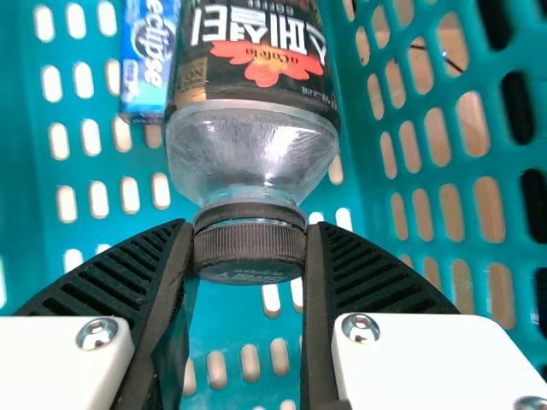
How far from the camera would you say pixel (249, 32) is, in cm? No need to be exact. 11cm
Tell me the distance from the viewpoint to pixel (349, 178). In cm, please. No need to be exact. 21cm
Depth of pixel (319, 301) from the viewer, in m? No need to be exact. 0.08m
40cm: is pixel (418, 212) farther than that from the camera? no
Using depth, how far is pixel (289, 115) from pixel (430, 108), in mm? 79mm
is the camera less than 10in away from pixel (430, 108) yes
